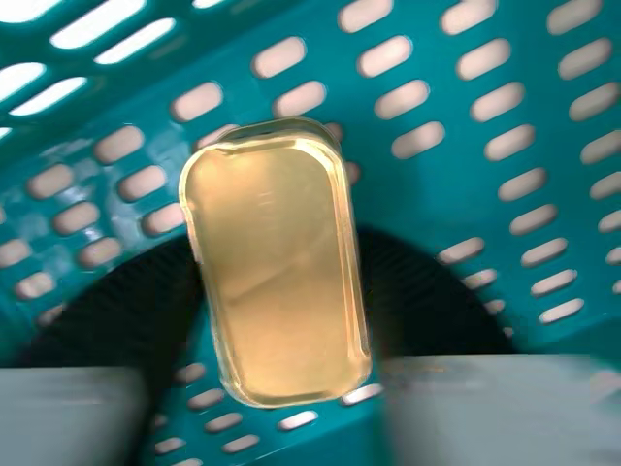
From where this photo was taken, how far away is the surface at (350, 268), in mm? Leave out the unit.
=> 113
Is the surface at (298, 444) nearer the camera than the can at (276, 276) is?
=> No
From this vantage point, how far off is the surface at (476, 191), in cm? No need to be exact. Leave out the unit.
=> 16
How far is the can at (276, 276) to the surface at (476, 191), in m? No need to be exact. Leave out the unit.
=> 0.10
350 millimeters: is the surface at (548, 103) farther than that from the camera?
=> No
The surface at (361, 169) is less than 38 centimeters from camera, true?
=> Yes
